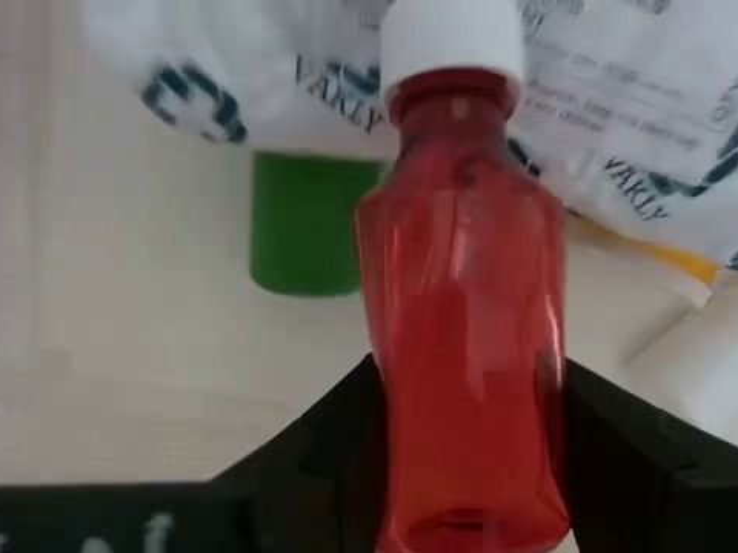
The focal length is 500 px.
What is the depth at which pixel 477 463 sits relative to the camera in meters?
0.075

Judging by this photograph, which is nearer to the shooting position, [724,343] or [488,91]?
[488,91]

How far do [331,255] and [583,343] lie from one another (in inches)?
4.62

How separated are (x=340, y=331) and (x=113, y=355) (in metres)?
0.086

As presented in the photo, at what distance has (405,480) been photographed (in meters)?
0.080

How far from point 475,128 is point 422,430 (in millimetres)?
52

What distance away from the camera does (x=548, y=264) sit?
82mm

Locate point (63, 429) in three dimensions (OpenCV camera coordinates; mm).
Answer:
(-119, 60, 205)

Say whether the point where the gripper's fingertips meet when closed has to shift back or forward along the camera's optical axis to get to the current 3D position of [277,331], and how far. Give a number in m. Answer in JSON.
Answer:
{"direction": "forward", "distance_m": 0.090}

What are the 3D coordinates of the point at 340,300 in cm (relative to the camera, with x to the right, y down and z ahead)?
(-1.0, 0.9, 19.5)

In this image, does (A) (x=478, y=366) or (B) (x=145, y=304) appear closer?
(A) (x=478, y=366)

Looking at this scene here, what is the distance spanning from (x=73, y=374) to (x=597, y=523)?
0.631ft

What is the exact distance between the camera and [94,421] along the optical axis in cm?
20.5

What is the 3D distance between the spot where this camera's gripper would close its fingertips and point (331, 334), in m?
0.097

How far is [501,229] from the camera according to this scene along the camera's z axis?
79 millimetres

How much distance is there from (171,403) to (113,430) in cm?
2.6

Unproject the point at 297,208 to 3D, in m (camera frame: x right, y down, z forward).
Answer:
(-0.022, -0.021, 0.159)

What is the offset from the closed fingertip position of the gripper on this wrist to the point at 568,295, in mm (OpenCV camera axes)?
(62, -12, 90)

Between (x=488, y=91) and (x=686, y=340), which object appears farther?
(x=686, y=340)

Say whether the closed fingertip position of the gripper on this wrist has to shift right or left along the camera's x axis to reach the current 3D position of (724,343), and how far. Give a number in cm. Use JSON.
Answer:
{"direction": "right", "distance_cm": 13.9}

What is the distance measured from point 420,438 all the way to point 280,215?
0.101 metres

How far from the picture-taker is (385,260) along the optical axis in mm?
86

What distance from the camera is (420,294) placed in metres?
0.081

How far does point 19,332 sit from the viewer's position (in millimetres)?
191

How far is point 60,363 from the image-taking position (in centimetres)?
19.6
